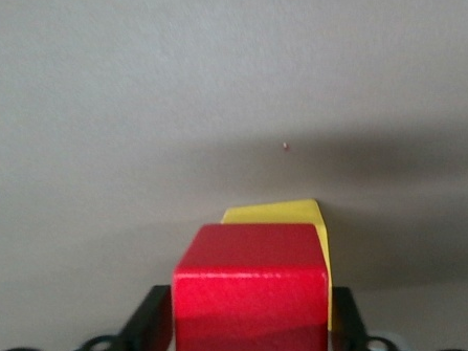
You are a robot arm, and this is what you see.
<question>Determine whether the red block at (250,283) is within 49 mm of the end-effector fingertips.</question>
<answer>yes</answer>
